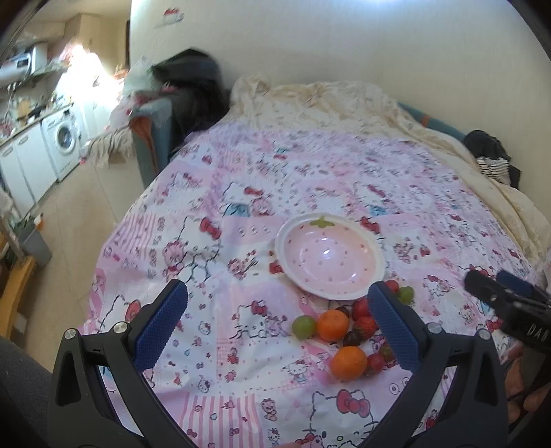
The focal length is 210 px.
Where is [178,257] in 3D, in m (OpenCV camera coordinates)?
(-0.160, 0.059, 0.315)

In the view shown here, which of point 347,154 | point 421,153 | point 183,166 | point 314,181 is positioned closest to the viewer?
point 183,166

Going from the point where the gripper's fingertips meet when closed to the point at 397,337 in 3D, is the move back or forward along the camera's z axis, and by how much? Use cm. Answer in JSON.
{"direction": "back", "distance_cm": 6.2}

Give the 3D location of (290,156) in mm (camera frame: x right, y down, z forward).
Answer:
(41, -199, 635)

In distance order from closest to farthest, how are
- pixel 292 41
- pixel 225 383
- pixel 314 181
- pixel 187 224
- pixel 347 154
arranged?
pixel 225 383, pixel 187 224, pixel 314 181, pixel 347 154, pixel 292 41

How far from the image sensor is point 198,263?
0.323 m

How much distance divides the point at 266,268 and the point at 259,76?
145.4 centimetres

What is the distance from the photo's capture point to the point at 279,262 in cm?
32.0

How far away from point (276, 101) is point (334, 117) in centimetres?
39.5

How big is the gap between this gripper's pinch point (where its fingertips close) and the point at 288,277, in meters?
0.193

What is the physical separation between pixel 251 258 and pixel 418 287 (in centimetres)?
30.1

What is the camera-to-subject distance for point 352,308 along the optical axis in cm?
28.5

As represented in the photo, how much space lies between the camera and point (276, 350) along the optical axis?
0.231m

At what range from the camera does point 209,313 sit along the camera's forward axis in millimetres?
253

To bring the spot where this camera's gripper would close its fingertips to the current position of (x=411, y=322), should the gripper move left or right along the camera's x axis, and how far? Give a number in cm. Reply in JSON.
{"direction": "right", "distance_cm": 5.5}

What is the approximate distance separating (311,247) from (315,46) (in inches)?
64.38

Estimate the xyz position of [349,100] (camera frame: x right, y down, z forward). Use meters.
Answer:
(0.522, -0.870, 1.287)

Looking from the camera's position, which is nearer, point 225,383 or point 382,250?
point 225,383

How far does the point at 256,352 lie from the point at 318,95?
1.530 metres

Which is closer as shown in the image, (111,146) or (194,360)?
(194,360)

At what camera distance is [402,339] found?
0.212 feet

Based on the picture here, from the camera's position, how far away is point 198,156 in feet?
1.635

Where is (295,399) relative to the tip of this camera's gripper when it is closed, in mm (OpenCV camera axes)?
(20, 153, 34)

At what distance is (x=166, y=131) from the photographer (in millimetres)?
503

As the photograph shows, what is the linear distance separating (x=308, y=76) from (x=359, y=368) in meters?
1.749

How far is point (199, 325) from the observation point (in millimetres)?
238
